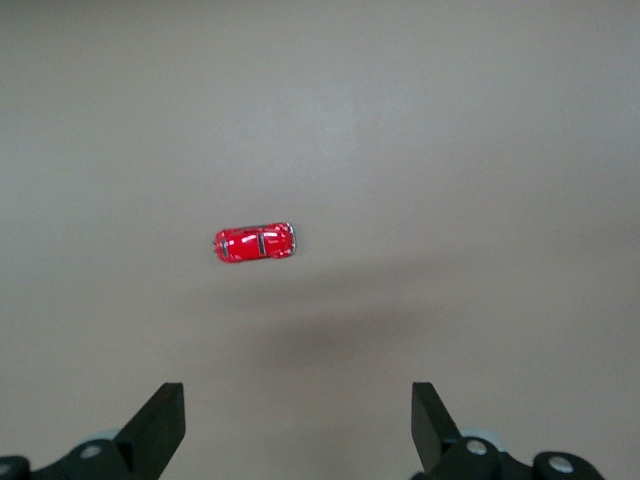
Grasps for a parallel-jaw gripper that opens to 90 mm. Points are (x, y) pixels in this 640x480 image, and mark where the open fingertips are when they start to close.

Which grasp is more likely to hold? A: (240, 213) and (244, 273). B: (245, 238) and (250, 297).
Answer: A

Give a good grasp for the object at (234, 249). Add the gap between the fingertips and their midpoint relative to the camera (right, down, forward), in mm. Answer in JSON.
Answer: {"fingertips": [[251, 218], [258, 265]], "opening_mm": 66, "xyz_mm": [-92, -3, 528]}

